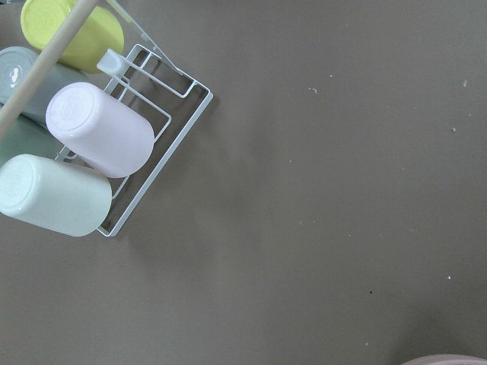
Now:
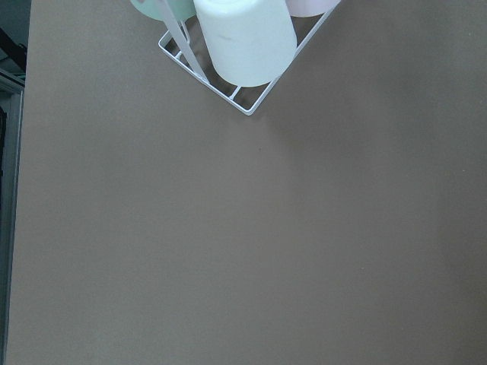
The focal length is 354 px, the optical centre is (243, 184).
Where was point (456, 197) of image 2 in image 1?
[280, 309]
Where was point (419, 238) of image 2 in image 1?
[248, 347]
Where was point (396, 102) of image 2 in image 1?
[230, 223]
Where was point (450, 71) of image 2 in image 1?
[274, 195]
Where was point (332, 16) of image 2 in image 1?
[180, 148]
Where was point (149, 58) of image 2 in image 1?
hidden
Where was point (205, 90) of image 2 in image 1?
hidden
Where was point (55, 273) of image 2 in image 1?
out of view
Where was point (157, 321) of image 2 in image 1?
out of view
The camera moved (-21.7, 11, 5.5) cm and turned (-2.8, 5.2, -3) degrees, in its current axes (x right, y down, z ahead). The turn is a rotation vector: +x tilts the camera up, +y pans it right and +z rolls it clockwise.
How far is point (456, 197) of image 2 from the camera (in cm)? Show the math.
Match in image 1: (280, 309)
Lens distortion: small
Without the rotation = (280, 309) rotated by (2.8, -5.2, 3) degrees = (241, 290)
Shift in x = 241 - 456 = -215 px
Pixels from centre = 241 - 243 = -2 px
Depth = (focal length · move right - pixels from centre · move ahead) / shift = (354 · (-21.7) - (-2) · 5.5) / (-215) = (-7681.8 - (-11)) / (-215) = -7670.8 / (-215) = 35.7 cm
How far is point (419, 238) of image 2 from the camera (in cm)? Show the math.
Match in image 1: (248, 347)
Lens distortion: small
Without the rotation = (248, 347) rotated by (2.8, -5.2, 3) degrees = (208, 326)
Shift in x = 208 - 419 = -211 px
Pixels from centre = 208 - 243 = -35 px
Depth = (focal length · move right - pixels from centre · move ahead) / shift = (354 · (-21.7) - (-35) · 5.5) / (-211) = (-7681.8 - (-192.5)) / (-211) = -7489.3 / (-211) = 35.5 cm
